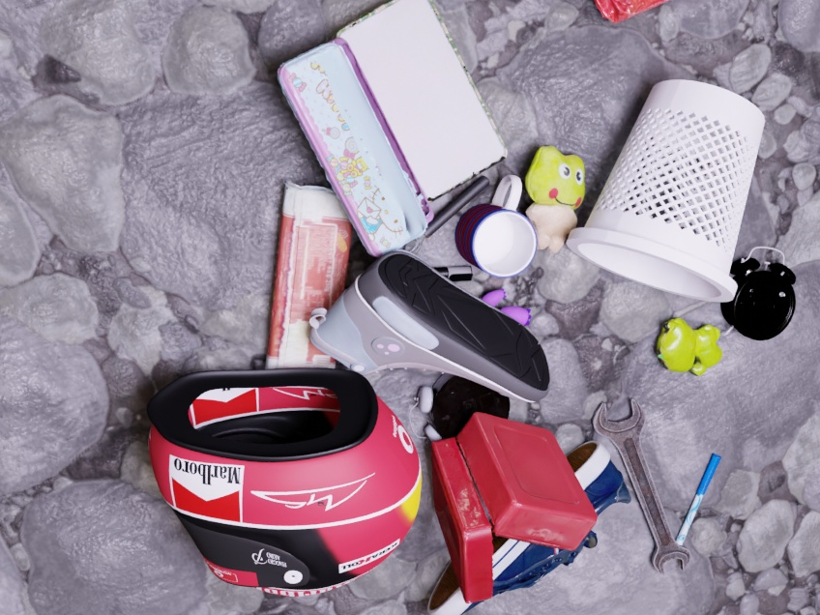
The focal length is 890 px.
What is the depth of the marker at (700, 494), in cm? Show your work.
Opposite edges: (717, 454), (677, 546)
True size parallel to the image plane ~ 13.6 cm
Apparent size = sqrt((717 - 677)**2 + (546 - 454)**2) = 100 px
Distance from the camera = focal length * true size / apparent size = 890 * 13.6 / 100 = 121.0 cm
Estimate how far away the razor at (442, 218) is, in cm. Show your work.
Opposite edges: (406, 249), (487, 176)
True size parallel to the image plane ~ 12.3 cm
Apparent size = sqrt((487 - 406)**2 + (249 - 176)**2) = 109 px
Distance from the camera = focal length * true size / apparent size = 890 * 12.3 / 109 = 100.4 cm
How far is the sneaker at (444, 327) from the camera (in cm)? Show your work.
Opposite edges: (349, 285), (535, 403)
True size parallel to the image plane ~ 24.0 cm
Apparent size = sqrt((535 - 349)**2 + (403 - 285)**2) = 220 px
Distance from the camera = focal length * true size / apparent size = 890 * 24.0 / 220 = 97.1 cm
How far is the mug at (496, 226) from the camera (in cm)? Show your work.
Opposite edges: (506, 175), (506, 278)
True size parallel to the image plane ~ 11.5 cm
Apparent size = 278 - 175 = 103 px
Distance from the camera = focal length * true size / apparent size = 890 * 11.5 / 103 = 99.4 cm
